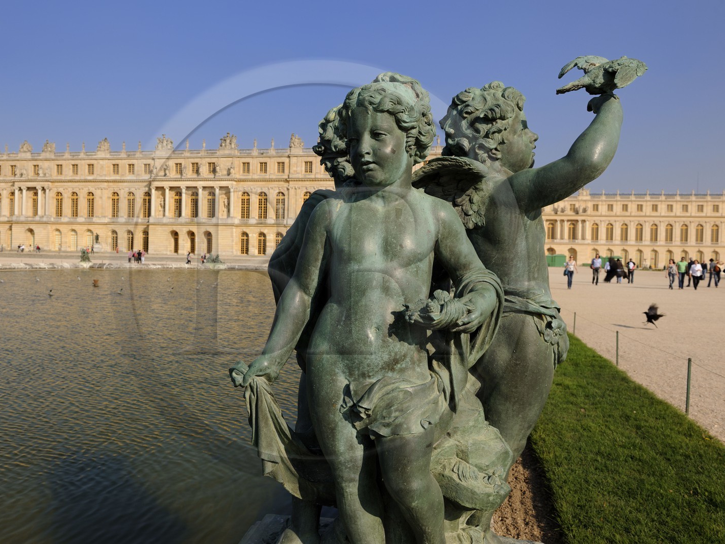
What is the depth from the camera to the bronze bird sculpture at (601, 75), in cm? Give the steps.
Edges: (558, 74), (643, 73)
Physical size across the line of sight ≈ 28.4 cm
Size in pixels = √((643 - 558)² + (74 - 73)²) = 85 px
Focal length ≈ 660 px
Distance from the camera = focal length · physical size / size in pixels = 660 · 28.4 / 85 = 220.5 cm
